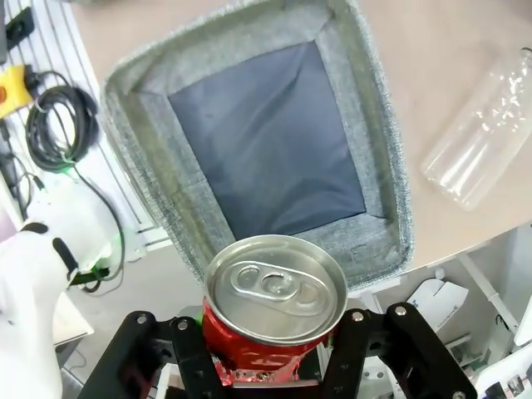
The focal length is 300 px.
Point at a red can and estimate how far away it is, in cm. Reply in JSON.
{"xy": [276, 290], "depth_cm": 10.1}
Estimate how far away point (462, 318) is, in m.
1.752
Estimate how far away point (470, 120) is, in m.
0.296
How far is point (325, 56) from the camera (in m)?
0.266
